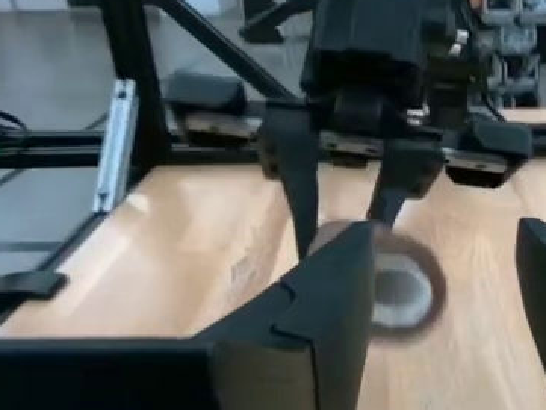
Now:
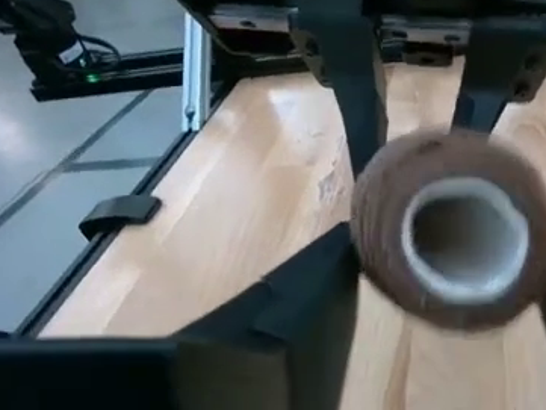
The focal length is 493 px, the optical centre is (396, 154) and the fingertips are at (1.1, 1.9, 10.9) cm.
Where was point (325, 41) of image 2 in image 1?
[282, 147]
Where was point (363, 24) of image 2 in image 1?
[310, 137]
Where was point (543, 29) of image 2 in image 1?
[433, 149]
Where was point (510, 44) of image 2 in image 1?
[411, 158]
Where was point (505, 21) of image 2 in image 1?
[408, 142]
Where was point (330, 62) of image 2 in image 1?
[284, 162]
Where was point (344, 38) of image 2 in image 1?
[295, 146]
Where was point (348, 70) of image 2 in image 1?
[297, 168]
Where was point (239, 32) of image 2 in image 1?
[205, 133]
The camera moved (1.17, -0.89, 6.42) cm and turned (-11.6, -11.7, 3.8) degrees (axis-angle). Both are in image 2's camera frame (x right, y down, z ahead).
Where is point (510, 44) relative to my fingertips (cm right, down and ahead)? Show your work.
In image 1: (411, 158)
Lens distortion: small
Without the rotation = (411, 158) rotated by (11.6, 11.7, -3.8) degrees = (512, 51)
Parallax in y = 51 - 44 = 7 px, too small to triangulate
Depth by eye ≈ 16.5 cm
Right of the camera = (x - centre x) * depth / focal length = (510 - 396) * 16.5 / 493 = 3.8 cm
Down from the camera = (y - centre y) * depth / focal length = (44 - 154) * 16.5 / 493 = -3.7 cm
From the fingertips = (right, down, depth) - fingertips = (3.8, -3.7, 16.5) - (1.1, 1.9, 10.9) = (2.7, -5.6, 5.6) cm
Would closing now pinch that exact spot? no
